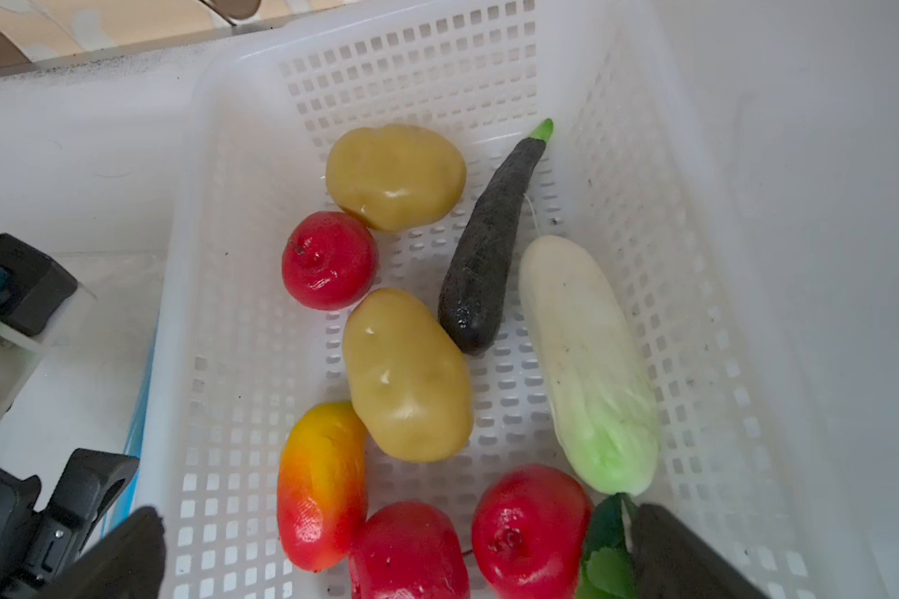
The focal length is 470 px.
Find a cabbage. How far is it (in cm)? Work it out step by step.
Position in the image: (602, 402)
Edges: (543, 377), (637, 352)
Apparent size = sqrt((637 - 543)^2 + (377 - 352)^2) = 97 px
Actual size: about 4.8 cm
Distance from the camera = focal length * actual size / apparent size = 470 * 4.8 / 97 = 23.3 cm
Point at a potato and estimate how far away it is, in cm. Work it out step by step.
Position in the image: (393, 169)
Edges: (325, 178), (465, 178)
Apparent size = 465 - 325 = 140 px
Actual size: about 9.2 cm
Distance from the camera = focal length * actual size / apparent size = 470 * 9.2 / 140 = 30.9 cm
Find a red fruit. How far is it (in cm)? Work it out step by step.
Position in the image: (532, 515)
Edges: (472, 533), (582, 550)
Apparent size = sqrt((582 - 472)^2 + (550 - 533)^2) = 111 px
Actual size: about 4.8 cm
Distance from the camera = focal length * actual size / apparent size = 470 * 4.8 / 111 = 20.3 cm
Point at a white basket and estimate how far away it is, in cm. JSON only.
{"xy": [477, 53], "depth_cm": 29.7}
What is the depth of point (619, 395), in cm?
22.4
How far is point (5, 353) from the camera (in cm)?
20.6
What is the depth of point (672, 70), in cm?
22.5
